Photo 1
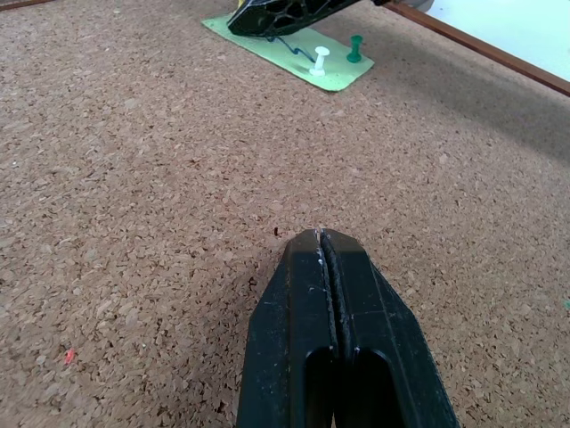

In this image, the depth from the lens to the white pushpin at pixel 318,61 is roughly 17.1 centimeters.
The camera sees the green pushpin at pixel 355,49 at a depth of 18.7 centimeters.
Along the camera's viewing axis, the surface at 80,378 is 7.8 centimeters out.
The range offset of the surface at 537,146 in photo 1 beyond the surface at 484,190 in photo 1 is 3.1 centimeters.
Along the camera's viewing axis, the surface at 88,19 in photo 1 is 16.4 centimeters out.
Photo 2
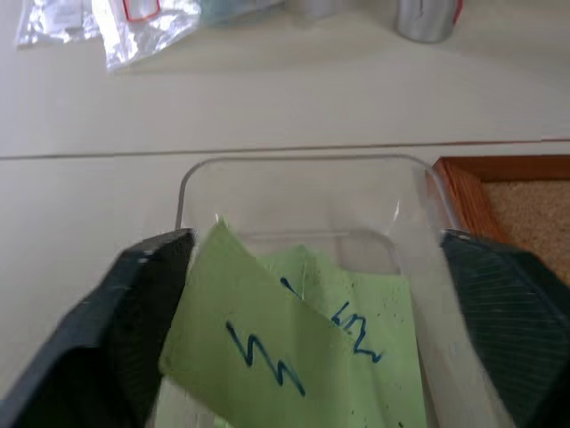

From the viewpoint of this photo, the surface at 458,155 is 22.3 centimeters away.
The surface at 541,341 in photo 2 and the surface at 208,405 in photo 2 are 6.9 centimeters apart.
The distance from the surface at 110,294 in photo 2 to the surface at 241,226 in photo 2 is 13.3 centimeters.
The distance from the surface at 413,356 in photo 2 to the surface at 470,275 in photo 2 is 7.1 centimeters.
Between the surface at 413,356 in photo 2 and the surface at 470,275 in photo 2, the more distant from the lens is the surface at 413,356 in photo 2.
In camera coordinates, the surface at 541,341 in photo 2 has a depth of 6.1 centimeters.
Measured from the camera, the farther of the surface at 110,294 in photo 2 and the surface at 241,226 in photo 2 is the surface at 241,226 in photo 2.
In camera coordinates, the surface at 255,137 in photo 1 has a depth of 13.7 centimeters.
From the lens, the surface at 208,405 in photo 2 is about 8.1 centimeters away.
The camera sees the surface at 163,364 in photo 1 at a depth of 8.3 centimeters.
